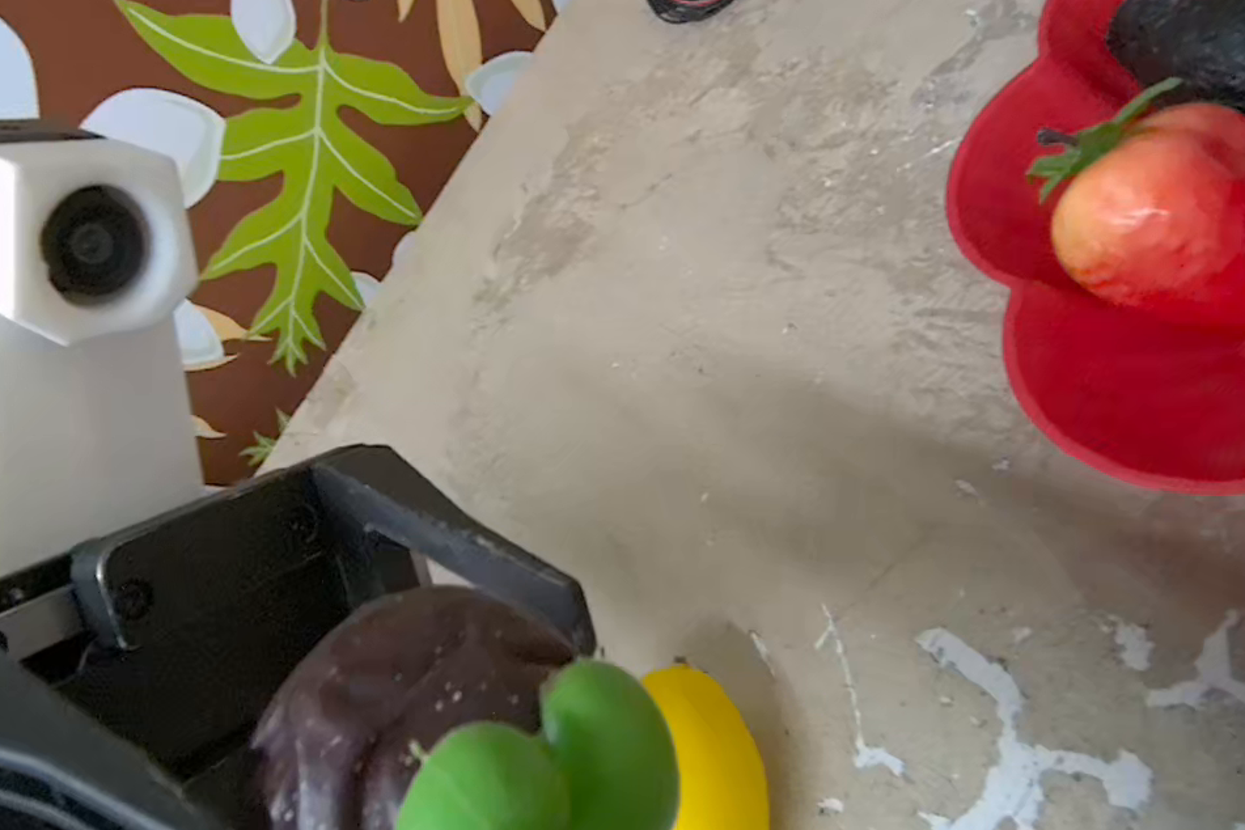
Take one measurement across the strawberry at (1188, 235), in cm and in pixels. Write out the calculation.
Real span ~ 6.9 cm
Edges: (1135, 98), (1226, 331)
Apparent span = sqrt((1226 - 1135)**2 + (331 - 98)**2) = 250 px
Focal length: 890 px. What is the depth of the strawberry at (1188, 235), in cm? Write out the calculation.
Distance from the camera = focal length * real span / apparent span = 890 * 6.9 / 250 = 24.6 cm
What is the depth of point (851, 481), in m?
0.329
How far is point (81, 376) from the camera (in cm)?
17.5
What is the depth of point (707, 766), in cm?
26.2
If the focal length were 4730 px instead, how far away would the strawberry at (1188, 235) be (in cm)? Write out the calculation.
Distance from the camera = focal length * real span / apparent span = 4730 * 6.9 / 250 = 130.5 cm
